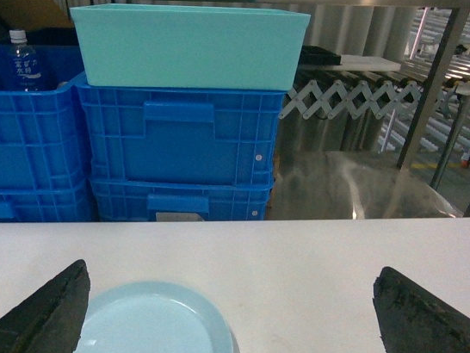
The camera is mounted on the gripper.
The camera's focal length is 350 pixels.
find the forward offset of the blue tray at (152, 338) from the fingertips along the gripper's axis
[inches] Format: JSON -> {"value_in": 6.6}
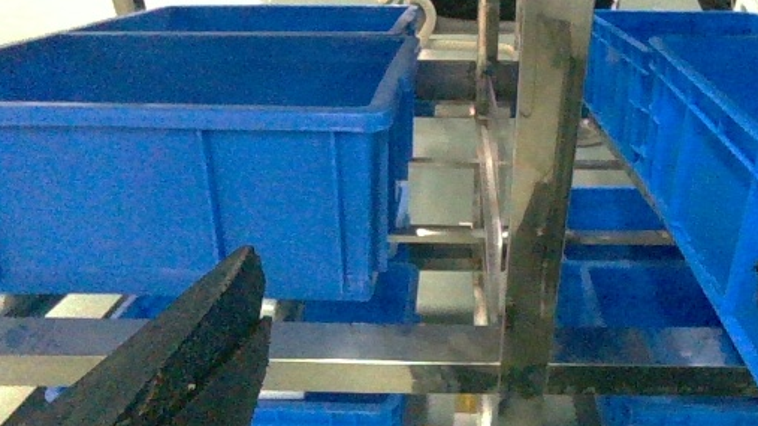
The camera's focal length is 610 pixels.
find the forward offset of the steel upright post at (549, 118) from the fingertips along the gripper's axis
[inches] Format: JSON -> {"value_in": 9.3}
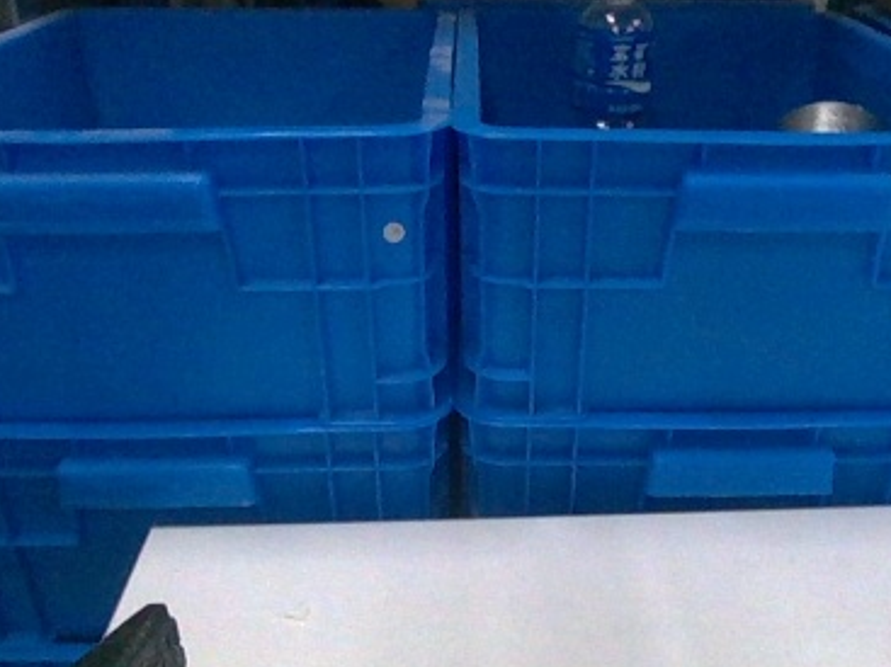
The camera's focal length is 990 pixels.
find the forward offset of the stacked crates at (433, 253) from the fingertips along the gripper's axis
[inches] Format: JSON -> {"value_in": 15.4}
